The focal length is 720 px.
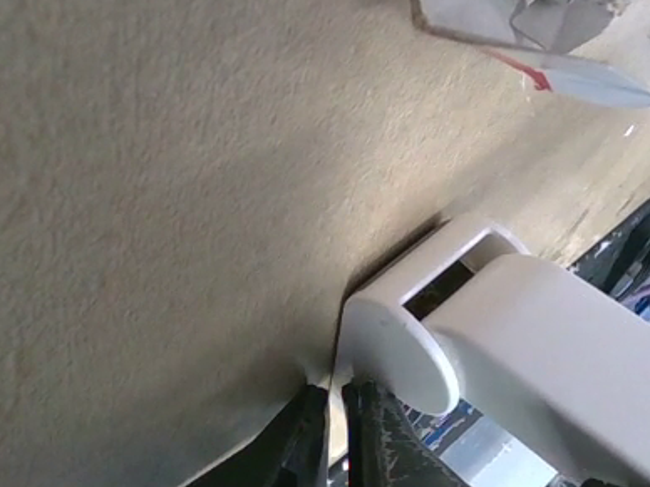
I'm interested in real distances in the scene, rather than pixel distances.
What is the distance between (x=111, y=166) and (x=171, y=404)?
50 millimetres

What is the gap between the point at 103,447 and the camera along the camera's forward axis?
0.318 ft

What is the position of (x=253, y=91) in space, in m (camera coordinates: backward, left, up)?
(-0.069, 0.007, 0.014)

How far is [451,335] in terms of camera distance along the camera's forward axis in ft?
0.38

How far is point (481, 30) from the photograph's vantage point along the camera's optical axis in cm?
7.3

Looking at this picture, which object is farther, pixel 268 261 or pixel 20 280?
pixel 268 261

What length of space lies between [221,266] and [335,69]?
0.03 metres

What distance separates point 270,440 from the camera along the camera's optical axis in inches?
4.17

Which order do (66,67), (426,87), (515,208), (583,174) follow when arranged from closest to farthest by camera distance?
(66,67), (426,87), (515,208), (583,174)

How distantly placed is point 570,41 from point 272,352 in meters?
0.07

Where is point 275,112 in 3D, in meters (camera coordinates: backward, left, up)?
(-0.074, 0.005, 0.013)

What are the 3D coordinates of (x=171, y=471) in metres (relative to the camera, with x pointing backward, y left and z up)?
(-0.122, 0.026, -0.038)

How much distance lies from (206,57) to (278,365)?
0.07 m

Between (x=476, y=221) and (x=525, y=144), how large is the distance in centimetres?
2.1

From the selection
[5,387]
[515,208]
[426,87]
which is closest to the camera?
[5,387]

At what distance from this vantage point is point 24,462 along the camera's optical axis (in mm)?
85

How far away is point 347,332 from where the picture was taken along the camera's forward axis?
0.13 m

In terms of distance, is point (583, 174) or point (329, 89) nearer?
point (329, 89)

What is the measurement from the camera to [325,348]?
13.7cm

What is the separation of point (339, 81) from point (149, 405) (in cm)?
5.1

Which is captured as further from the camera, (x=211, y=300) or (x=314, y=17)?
(x=211, y=300)

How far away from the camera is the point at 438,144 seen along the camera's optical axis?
0.359 ft

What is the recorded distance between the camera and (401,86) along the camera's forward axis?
89mm
